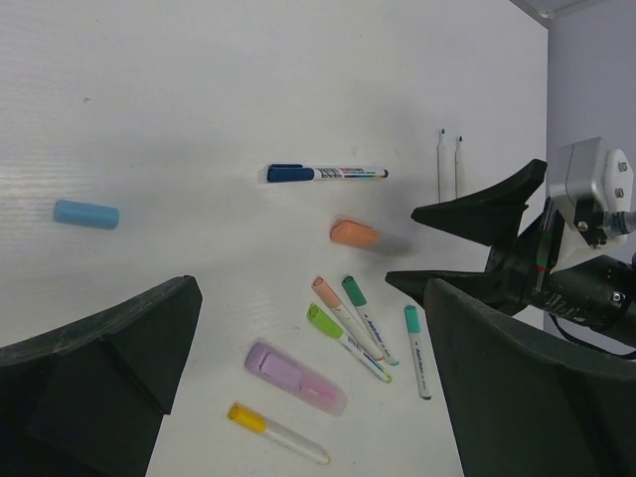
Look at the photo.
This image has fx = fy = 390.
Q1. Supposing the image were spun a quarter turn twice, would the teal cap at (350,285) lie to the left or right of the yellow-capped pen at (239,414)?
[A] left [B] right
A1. A

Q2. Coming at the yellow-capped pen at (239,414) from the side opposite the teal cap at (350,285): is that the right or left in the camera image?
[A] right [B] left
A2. B

